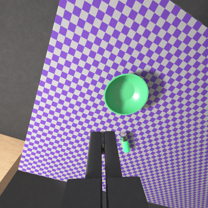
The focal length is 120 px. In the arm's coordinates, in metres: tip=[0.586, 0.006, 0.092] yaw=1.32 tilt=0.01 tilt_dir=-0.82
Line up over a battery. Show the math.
Battery: pixel (124, 142)
Spot straight below the gripper: (101, 87)
Error right in the image ≈ 0.065 m
Error up in the image ≈ -0.167 m
Image right, in the arm's axes = (cos(yaw), sin(yaw)) = (cos(1.32), sin(1.32)) = (0.248, 0.969)
Image up, in the arm's axes = (-sin(yaw), cos(yaw)) = (-0.969, 0.248)
Move = error right × image right + error up × image up = 0.065 × (0.248, 0.969) + (-0.167) × (-0.969, 0.248) = (0.178, 0.022) m
Goal = tip + move = (0.586, 0.006) + (0.178, 0.022) = (0.764, 0.028) m
Length of the move = √(0.178² + 0.022²) = 0.179 m
Lined up already (within 0.02 m)? 0.179 ≥ 0.02, so no
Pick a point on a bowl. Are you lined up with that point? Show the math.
Bowl: pixel (126, 94)
Spot straight below the gripper: (101, 87)
Error right in the image ≈ 0.061 m
Error up in the image ≈ -0.018 m
Image right, in the arm's axes = (cos(yaw), sin(yaw)) = (cos(1.32), sin(1.32)) = (0.248, 0.969)
Image up, in the arm's axes = (-sin(yaw), cos(yaw)) = (-0.969, 0.248)
Move = error right × image right + error up × image up = 0.061 × (0.248, 0.969) + (-0.018) × (-0.969, 0.248) = (0.033, 0.055) m
Goal = tip + move = (0.586, 0.006) + (0.033, 0.055) = (0.619, 0.061) m
Length of the move = √(0.033² + 0.055²) = 0.064 m
Lined up (within 0.02 m)? 0.064 ≥ 0.02, so no
